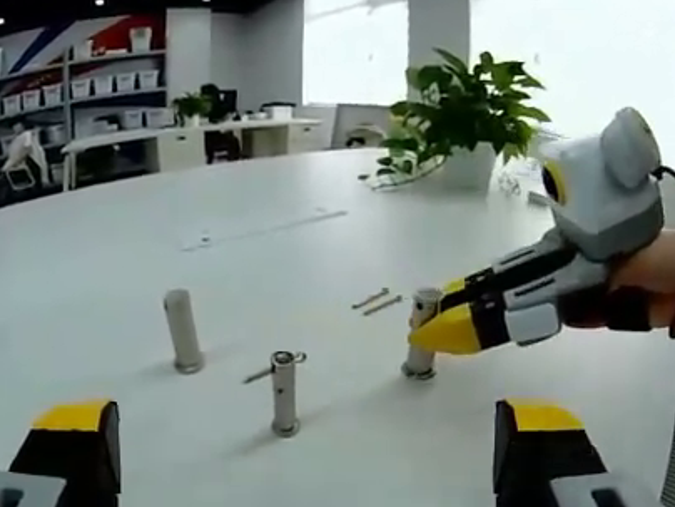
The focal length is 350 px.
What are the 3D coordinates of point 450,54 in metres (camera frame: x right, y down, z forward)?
(0.293, -0.489, 0.752)

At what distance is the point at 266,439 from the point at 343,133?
6.881 feet

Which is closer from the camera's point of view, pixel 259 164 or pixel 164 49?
pixel 259 164

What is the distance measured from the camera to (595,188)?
5.79 inches

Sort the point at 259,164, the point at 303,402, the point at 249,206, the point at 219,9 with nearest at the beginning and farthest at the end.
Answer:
the point at 303,402 < the point at 249,206 < the point at 259,164 < the point at 219,9

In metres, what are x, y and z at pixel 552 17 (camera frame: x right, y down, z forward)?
(1.567, -1.621, 1.733)

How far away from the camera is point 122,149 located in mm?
3328

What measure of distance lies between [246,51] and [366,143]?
422.4 centimetres

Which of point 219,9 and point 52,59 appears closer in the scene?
point 52,59

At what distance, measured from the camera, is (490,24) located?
2128 mm

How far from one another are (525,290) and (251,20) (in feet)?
19.911

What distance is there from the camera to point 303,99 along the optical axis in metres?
4.252

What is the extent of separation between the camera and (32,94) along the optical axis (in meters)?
2.989

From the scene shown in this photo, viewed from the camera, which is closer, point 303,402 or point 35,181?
point 303,402

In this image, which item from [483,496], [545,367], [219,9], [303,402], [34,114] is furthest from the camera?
[219,9]

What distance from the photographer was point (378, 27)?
3.053 meters

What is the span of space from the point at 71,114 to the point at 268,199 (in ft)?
15.325

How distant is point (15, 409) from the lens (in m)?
0.165

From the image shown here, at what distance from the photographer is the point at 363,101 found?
3.487 m

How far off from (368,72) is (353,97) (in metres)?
0.347

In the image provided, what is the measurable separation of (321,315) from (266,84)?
519.7cm

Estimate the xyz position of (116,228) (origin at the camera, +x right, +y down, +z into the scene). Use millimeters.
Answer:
(-371, -42, 513)

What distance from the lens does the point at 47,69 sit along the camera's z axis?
10.001 ft
